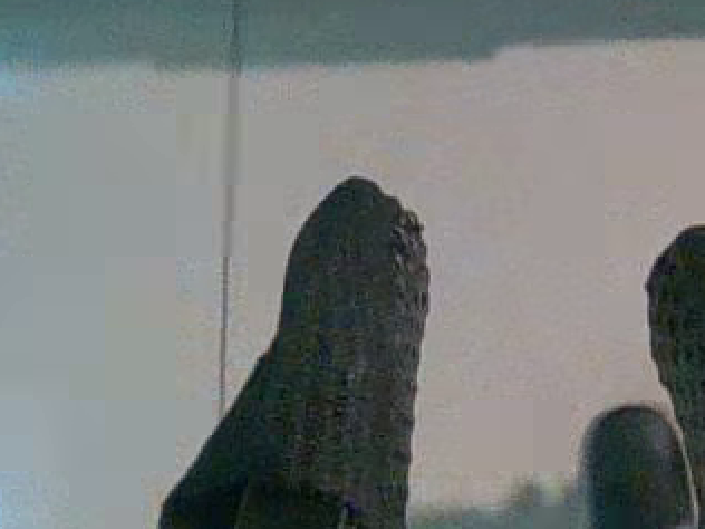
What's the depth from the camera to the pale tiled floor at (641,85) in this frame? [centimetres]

The pale tiled floor at (641,85) sits about 64.6 centimetres away.

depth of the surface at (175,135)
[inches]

Estimated at 28.8 inches.

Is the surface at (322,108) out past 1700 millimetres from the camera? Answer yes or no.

No.

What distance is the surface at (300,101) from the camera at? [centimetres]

Roughly 70.8 centimetres.

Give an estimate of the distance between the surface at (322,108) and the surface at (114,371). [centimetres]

About 25.5 centimetres, straight-line.

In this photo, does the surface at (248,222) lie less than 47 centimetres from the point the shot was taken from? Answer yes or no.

No.

